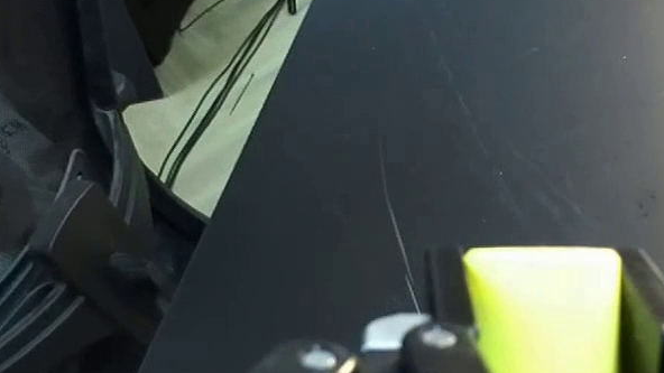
Question: Camera-to-point at 237,110 range? No need to be exact.
Answer: That's 2068 millimetres.

Question: Camera-to-point at 405,20 range? No need to be exact.
Answer: That's 621 millimetres.

Question: Camera-to-point at 53,70 range? No need to be exact.
Answer: That's 815 millimetres.

